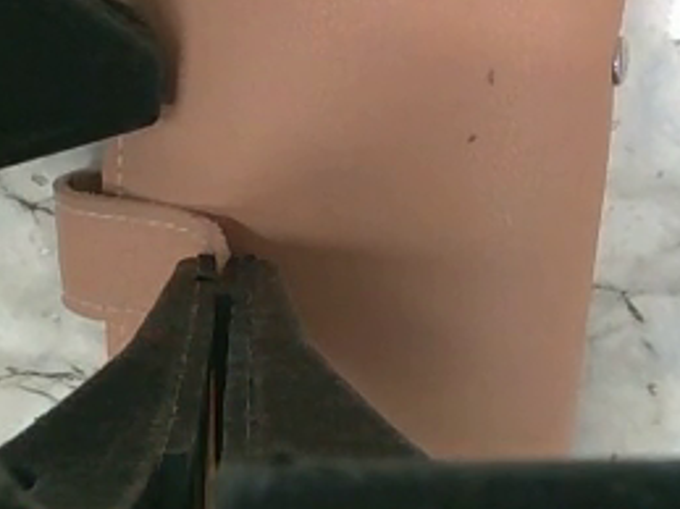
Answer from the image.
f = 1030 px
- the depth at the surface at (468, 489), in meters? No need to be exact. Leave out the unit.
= 0.03
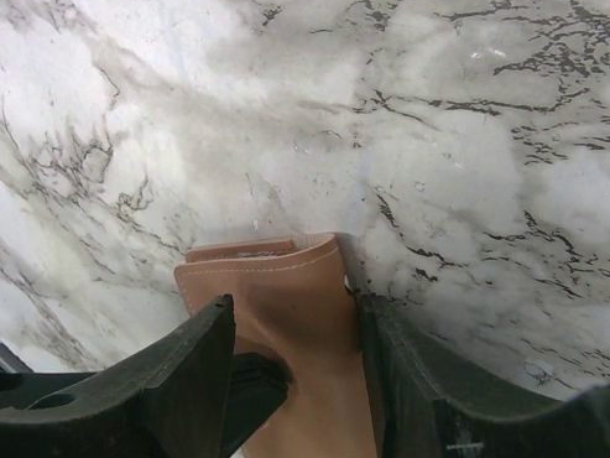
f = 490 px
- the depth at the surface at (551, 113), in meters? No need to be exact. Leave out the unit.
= 0.10
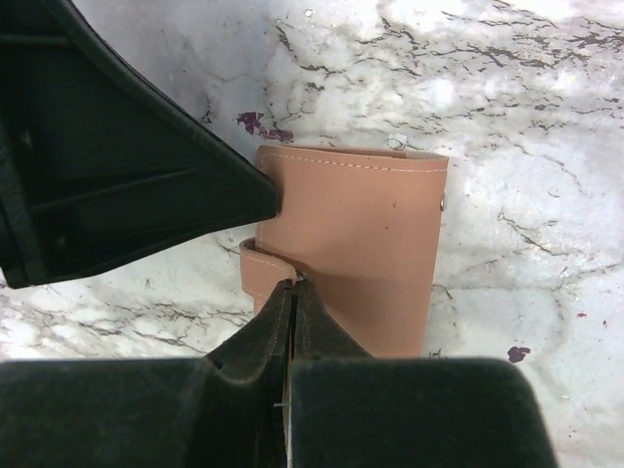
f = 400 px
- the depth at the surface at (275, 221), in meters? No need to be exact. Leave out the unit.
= 0.16
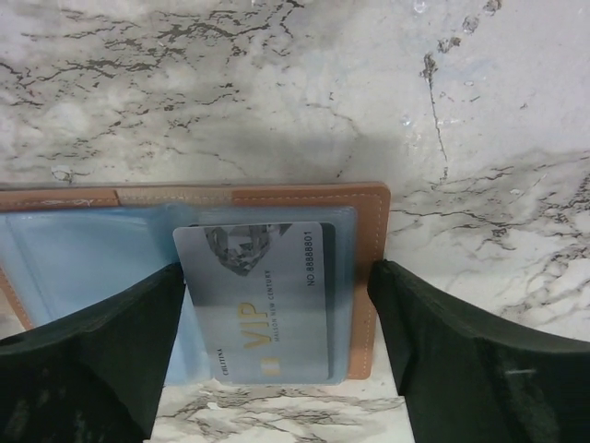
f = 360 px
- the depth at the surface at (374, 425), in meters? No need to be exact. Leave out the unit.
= 0.21
